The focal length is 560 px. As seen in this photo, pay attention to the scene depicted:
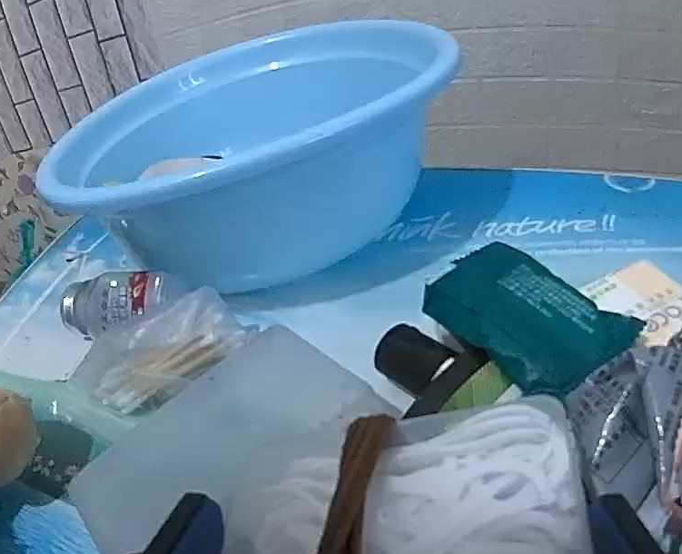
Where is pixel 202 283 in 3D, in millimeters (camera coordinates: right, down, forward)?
(-73, 3, 288)

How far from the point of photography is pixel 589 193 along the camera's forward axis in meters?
0.315

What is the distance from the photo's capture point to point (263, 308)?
0.290m

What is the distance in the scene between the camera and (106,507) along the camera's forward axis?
178mm

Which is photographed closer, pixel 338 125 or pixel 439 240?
pixel 338 125

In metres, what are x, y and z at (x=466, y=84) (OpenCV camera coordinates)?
(0.172, -0.281, 0.755)

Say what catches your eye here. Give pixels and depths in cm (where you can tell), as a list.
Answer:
- brown band (344,553)
- black-capped tube (410,354): 21.1 cm
- green packet (520,317): 19.7 cm

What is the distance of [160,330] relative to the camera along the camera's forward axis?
0.249m

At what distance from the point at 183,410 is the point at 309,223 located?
0.344ft

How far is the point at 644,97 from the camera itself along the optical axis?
672mm

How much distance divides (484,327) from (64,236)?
39.0 cm

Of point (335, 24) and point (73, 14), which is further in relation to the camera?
point (73, 14)

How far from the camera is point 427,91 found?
0.237 metres

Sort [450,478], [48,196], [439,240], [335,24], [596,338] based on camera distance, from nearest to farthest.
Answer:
[450,478], [596,338], [48,196], [439,240], [335,24]

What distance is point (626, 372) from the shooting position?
13.8cm

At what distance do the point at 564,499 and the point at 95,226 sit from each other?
0.433 m

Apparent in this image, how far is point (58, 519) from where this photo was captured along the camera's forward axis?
208mm

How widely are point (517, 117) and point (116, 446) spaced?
72.5cm
